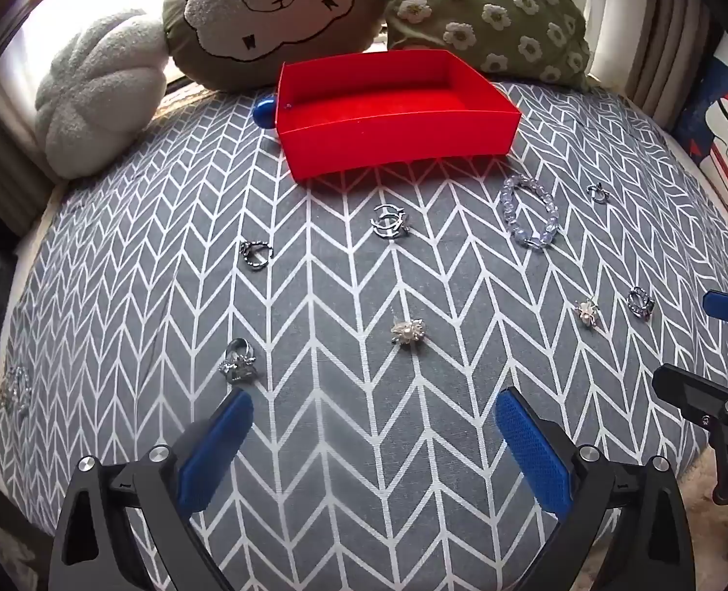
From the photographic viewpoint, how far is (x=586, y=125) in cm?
28.1

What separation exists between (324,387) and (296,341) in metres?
0.03

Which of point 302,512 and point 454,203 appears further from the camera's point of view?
point 454,203

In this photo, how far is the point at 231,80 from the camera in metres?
0.33

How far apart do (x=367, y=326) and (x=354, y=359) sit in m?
0.02

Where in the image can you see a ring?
[238,360]

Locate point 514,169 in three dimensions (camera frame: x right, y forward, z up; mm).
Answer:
(138, 234, 118)

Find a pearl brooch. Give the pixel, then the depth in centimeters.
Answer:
(408, 331), 15.9 centimeters

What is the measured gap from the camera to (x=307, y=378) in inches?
6.43

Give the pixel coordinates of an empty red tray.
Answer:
(396, 124)

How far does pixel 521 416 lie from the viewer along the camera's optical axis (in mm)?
86

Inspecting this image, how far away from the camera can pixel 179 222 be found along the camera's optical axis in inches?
9.19

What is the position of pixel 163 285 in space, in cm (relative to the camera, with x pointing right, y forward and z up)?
(-16.2, 20.3, 1.0)

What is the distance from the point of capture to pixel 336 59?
272 mm

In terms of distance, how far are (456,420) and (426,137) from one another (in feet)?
0.68

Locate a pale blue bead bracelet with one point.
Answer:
(529, 211)

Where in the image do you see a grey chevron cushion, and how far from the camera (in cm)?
(322, 444), 14.5 cm

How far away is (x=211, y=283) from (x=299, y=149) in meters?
0.12

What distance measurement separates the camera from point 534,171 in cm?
23.1

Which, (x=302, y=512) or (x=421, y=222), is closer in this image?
(x=302, y=512)

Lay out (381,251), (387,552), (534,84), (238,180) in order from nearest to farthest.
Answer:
1. (387,552)
2. (381,251)
3. (238,180)
4. (534,84)

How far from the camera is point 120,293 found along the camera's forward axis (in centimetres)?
20.5
